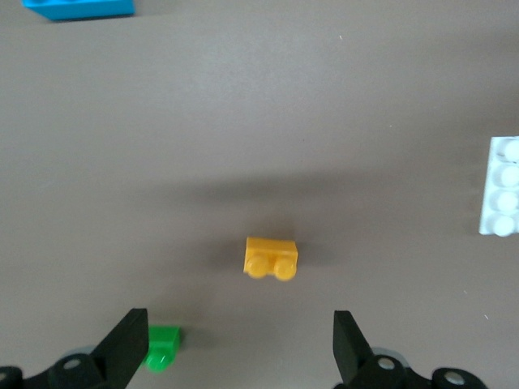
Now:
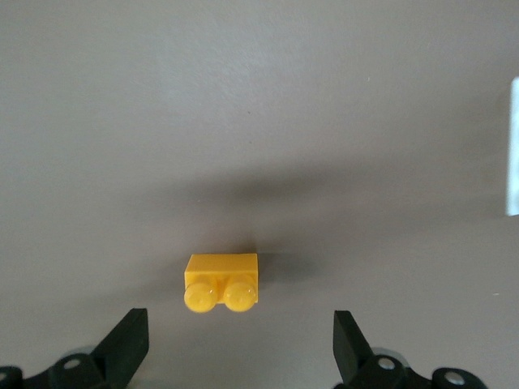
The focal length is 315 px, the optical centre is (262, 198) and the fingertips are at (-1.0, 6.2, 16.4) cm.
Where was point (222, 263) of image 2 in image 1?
[272, 245]
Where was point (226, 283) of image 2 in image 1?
[276, 259]
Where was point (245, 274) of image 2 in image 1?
[289, 254]
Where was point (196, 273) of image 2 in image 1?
[255, 250]
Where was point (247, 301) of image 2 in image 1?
[290, 273]
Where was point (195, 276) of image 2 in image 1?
[254, 252]
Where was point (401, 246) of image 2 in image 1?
[400, 247]
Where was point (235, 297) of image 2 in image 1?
[282, 269]
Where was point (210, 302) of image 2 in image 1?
[264, 271]
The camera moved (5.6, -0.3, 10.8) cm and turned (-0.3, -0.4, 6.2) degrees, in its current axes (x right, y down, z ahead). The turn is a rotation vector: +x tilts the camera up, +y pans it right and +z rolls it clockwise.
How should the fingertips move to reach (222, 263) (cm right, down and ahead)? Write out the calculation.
Match in image 1: (272, 245)
Lens distortion: small
With the camera's turn undone = (272, 245) rotated by (0.3, 0.4, -6.2) degrees = (279, 242)
Shift in x = 279 - 222 = 57 px
Pixels from centre = 279 - 262 = 17 px
Depth = (focal length × move right - pixels from centre × move ahead) / shift = (315 × 5.6 - 17 × 10.8) / 57 = (1764 - 183.6) / 57 = 1580.4 / 57 = 27.7 cm
Right of the camera = (x - centre x) × depth / focal length = (222 - 262) × 27.7 / 315 = -3.5 cm
Down from the camera = (y - centre y) × depth / focal length = (263 - 198) × 27.7 / 315 = 5.7 cm
From the fingertips = (right, down, depth) - fingertips = (-3.5, 5.7, 27.7) - (-1.0, 6.2, 16.4) = (-2.5, -0.5, 11.3) cm
Between the fingers? no
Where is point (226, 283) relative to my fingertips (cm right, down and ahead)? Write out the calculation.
Match in image 1: (276, 259)
Lens distortion: small
With the camera's turn undone = (276, 259) rotated by (0.3, 0.4, -6.2) degrees = (285, 255)
Shift in x = 285 - 226 = 59 px
Pixels from centre = 285 - 262 = 23 px
Depth = (focal length × move right - pixels from centre × move ahead) / shift = (315 × 5.6 - 23 × 10.8) / 59 = (1764 - 248.4) / 59 = 1515.6 / 59 = 25.7 cm
Right of the camera = (x - centre x) × depth / focal length = (226 - 262) × 25.7 / 315 = -2.9 cm
Down from the camera = (y - centre y) × depth / focal length = (283 - 198) × 25.7 / 315 = 6.9 cm
From the fingertips = (right, down, depth) - fingertips = (-2.9, 6.9, 25.7) - (-1.0, 6.2, 16.4) = (-1.9, 0.7, 9.3) cm
Between the fingers? no
